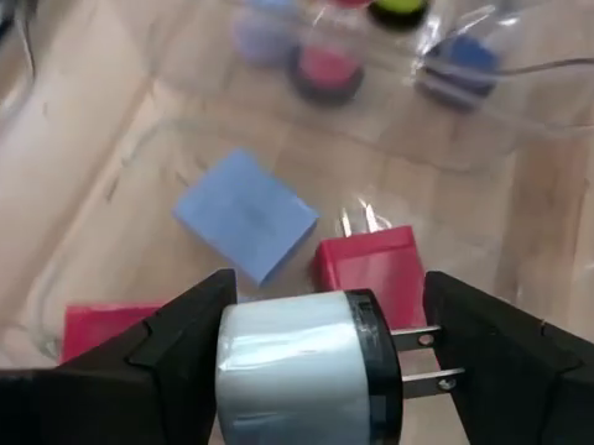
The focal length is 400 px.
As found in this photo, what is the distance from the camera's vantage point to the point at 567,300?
214 mm

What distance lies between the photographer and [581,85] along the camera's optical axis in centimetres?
26.1

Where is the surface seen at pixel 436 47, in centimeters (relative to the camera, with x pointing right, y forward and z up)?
(9.2, 26.3, 11.5)

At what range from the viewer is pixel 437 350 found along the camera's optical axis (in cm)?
9.6

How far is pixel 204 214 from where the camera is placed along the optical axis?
0.189m

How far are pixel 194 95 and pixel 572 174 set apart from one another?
0.763 ft

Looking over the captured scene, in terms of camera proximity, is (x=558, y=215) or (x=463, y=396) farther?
(x=558, y=215)

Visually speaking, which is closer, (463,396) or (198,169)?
(463,396)

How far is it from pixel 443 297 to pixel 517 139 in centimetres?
19.6

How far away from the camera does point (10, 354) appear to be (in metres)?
0.190

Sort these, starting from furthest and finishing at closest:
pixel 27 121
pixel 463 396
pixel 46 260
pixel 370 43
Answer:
1. pixel 370 43
2. pixel 27 121
3. pixel 46 260
4. pixel 463 396

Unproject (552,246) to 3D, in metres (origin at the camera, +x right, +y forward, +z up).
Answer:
(0.145, 0.224, -0.014)

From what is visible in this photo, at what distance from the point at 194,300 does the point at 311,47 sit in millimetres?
215

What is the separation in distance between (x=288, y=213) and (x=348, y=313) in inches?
4.45

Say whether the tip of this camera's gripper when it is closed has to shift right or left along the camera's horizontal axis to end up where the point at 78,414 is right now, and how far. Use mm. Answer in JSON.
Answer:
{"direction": "left", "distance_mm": 32}

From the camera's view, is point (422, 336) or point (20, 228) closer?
point (422, 336)

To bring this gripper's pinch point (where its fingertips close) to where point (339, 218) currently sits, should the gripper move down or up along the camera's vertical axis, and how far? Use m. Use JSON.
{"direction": "up", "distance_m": 0.022}

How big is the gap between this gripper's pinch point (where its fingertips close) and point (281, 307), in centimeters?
2.9

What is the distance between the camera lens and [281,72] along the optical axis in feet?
0.820

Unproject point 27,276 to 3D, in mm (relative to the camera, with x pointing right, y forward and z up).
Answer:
(-136, 202, -27)

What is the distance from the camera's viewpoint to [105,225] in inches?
8.38

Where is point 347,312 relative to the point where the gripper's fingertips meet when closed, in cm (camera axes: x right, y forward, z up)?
(-0.1, -2.8, 0.2)

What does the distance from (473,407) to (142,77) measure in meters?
0.242

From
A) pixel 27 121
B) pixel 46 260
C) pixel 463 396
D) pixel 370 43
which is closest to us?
pixel 463 396

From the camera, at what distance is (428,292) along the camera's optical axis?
0.103 m

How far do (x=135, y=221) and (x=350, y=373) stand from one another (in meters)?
0.174

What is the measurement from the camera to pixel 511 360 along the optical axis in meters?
0.069
